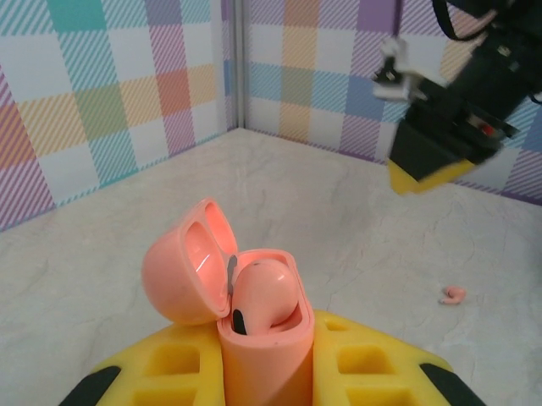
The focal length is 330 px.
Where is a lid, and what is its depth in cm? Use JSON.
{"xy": [181, 265], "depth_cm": 6.1}
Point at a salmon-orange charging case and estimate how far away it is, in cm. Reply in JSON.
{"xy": [264, 347], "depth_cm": 6.2}
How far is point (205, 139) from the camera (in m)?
0.85
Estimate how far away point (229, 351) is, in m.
0.07
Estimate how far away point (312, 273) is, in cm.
42.9
